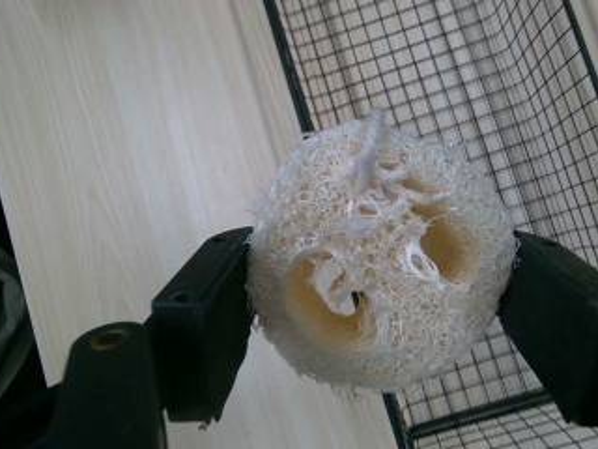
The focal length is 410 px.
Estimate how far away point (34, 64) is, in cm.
31.0
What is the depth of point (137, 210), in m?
0.296
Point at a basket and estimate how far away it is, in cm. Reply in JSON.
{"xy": [473, 70], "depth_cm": 28.0}
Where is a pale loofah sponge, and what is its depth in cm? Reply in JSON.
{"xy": [384, 244], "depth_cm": 7.5}
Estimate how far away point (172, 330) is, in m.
0.066
